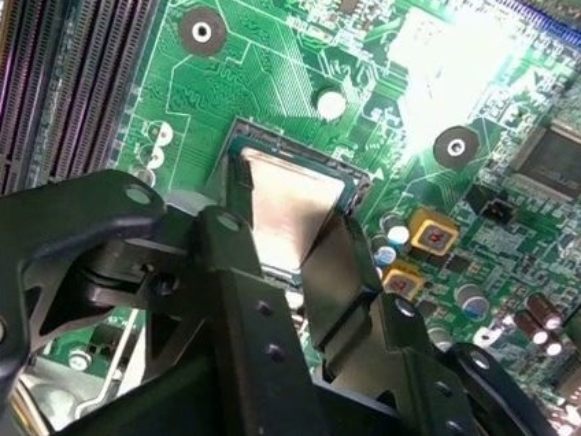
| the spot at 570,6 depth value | 10.4 cm. |
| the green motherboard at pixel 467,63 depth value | 14.5 cm. |
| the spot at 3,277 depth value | 7.1 cm. |
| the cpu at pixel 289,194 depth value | 15.3 cm. |
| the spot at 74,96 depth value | 14.2 cm. |
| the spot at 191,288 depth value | 10.0 cm. |
